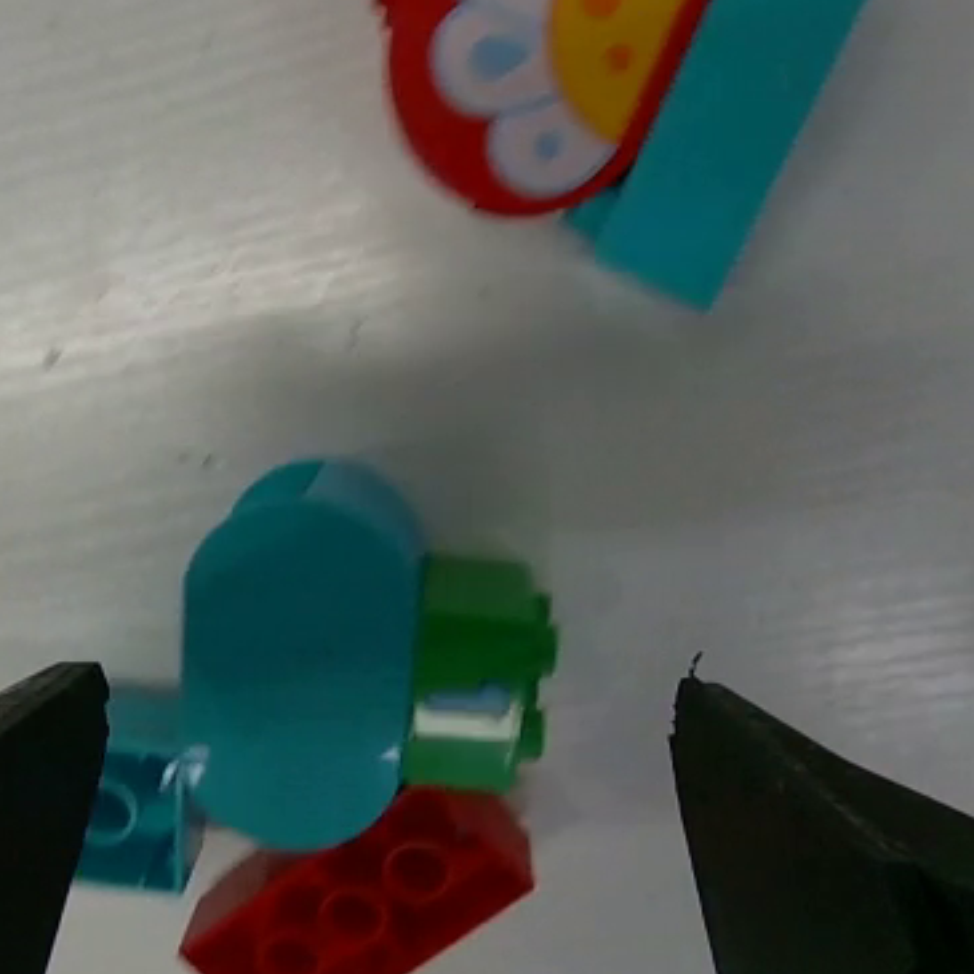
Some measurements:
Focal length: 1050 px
Query: To bring the green brick located at [487, 676] into the middle of the view after focusing on the cyan brick located at [732, 121], should I tell the operator to pan left or right?
Result: Left
Query: Rotate the picture 90 degrees clockwise: which edge, bottom or top, is the cyan brick located at [732, 121] now closer to?
Result: Bottom
